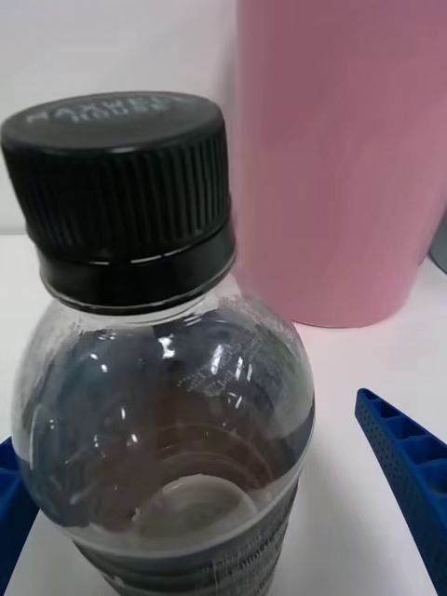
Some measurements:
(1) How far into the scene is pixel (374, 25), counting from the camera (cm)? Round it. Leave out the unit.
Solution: 16
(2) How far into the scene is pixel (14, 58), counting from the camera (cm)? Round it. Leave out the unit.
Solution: 30
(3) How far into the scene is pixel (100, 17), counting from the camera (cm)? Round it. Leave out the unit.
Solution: 29
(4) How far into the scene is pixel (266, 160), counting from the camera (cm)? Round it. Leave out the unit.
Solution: 22
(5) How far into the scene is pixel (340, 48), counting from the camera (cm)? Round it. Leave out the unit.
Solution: 17
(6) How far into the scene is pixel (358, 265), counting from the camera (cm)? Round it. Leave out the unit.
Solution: 24
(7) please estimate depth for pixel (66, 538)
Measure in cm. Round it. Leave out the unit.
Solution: 17
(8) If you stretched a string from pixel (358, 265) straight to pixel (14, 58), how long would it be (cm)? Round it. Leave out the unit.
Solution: 33
